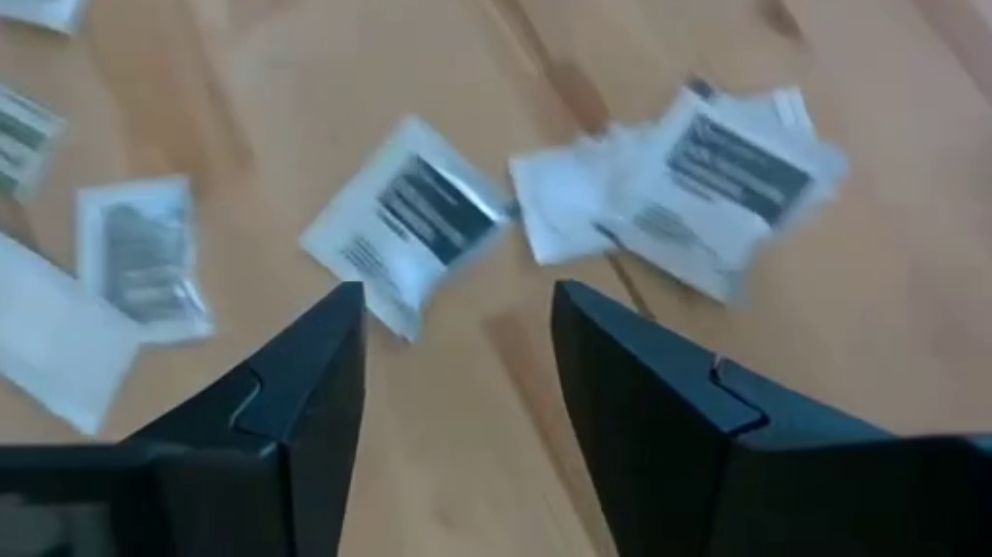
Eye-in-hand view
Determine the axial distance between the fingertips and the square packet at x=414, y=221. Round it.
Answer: 9 cm in the pointing direction.
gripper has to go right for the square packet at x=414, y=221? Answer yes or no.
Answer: No
